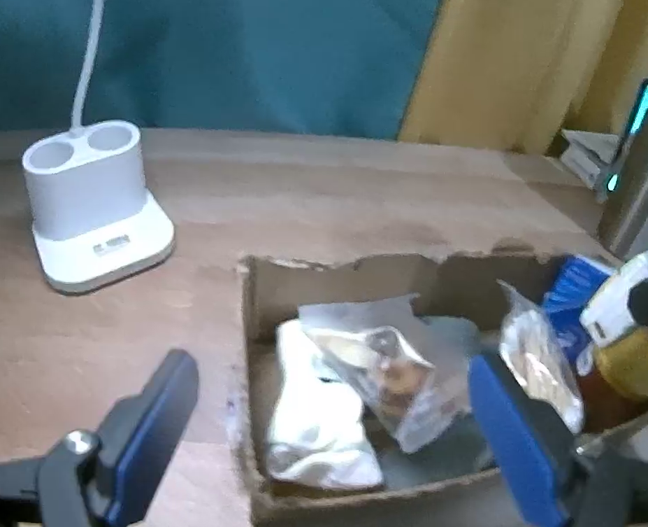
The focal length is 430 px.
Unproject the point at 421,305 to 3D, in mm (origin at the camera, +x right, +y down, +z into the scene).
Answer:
(59, 25, 253)

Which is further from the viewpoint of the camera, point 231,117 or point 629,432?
point 231,117

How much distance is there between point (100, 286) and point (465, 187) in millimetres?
363

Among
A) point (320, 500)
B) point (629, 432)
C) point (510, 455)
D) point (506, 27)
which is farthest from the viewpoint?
point (506, 27)

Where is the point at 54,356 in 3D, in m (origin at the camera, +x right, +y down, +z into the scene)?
(-0.163, 0.058, 0.219)

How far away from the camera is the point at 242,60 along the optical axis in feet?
1.272

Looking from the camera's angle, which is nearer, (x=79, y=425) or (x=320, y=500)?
(x=320, y=500)

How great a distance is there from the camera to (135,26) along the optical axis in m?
0.338

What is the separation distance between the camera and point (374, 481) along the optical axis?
178 millimetres

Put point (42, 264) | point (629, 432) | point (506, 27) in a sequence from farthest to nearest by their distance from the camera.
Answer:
point (506, 27) > point (42, 264) > point (629, 432)

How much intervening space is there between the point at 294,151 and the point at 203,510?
13.85 inches

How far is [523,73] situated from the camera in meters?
0.423

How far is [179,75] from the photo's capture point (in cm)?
38.9

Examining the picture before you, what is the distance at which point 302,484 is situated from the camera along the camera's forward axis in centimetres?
19.1

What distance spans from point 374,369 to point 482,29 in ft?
1.242

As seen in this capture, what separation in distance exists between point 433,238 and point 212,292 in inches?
7.63

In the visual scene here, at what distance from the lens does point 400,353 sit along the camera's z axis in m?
0.183

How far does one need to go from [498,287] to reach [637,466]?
0.203 meters

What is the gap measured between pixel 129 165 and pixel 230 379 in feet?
0.540

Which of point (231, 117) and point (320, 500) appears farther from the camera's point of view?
point (231, 117)

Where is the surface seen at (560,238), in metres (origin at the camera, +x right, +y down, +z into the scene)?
(0.244, -0.024, 0.394)

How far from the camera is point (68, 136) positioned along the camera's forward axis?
261 millimetres

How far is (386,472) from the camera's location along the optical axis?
19.5 cm
